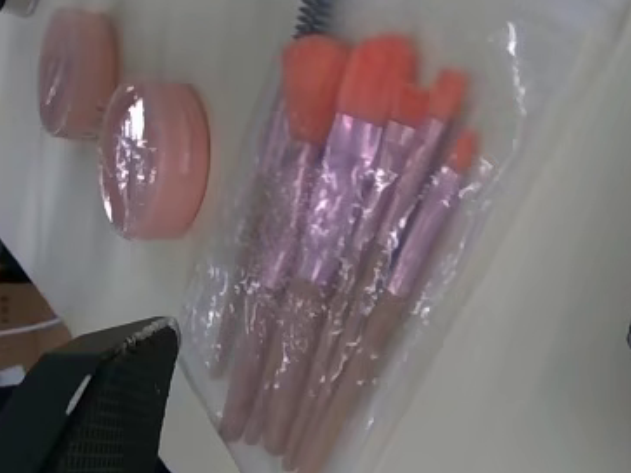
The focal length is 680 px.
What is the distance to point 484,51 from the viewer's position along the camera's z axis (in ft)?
0.425

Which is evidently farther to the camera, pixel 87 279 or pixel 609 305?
pixel 87 279

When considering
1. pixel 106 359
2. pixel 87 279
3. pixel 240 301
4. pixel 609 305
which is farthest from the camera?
pixel 87 279

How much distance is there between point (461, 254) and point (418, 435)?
41 mm

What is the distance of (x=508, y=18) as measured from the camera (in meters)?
0.125

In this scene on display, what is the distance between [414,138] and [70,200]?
237mm

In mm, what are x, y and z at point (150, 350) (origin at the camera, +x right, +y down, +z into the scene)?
(-22, 15, 90)

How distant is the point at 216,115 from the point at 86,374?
0.508ft

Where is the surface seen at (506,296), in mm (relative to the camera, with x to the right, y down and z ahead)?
(36, 11, 125)

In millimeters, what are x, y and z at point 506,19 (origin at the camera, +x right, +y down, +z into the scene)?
(35, -40, 126)

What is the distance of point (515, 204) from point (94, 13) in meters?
0.226

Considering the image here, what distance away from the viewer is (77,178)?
0.325 metres

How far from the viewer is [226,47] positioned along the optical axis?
0.214 m

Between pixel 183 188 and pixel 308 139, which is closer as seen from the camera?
pixel 308 139

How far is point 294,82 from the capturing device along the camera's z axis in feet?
0.530

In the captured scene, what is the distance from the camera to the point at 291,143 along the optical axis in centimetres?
18.0

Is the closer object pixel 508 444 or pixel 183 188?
pixel 508 444

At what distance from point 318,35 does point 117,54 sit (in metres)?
0.151

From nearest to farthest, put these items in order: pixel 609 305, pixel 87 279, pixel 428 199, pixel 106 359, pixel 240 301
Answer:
1. pixel 106 359
2. pixel 609 305
3. pixel 428 199
4. pixel 240 301
5. pixel 87 279

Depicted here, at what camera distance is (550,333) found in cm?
11.8

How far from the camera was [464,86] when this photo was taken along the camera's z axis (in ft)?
0.436

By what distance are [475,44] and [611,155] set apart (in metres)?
0.037

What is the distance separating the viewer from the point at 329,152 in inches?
6.34
